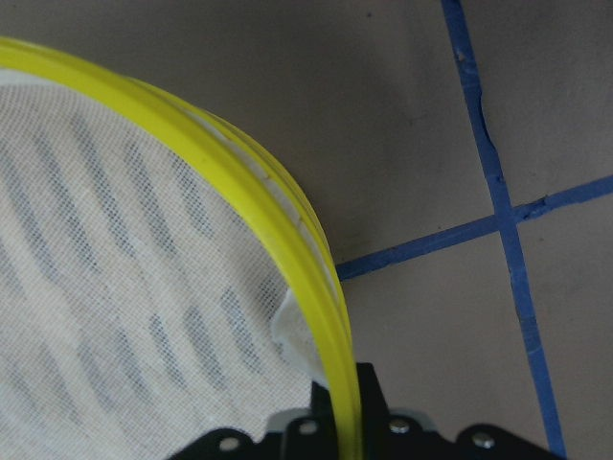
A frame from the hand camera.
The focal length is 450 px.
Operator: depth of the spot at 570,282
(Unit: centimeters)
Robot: The spot at 570,282 sits about 26.2 cm away.
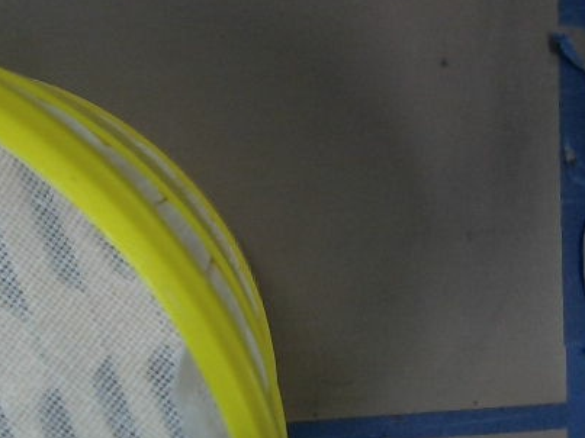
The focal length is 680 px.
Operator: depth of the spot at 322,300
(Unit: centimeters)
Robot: The spot at 322,300 sits about 23.8 cm away.
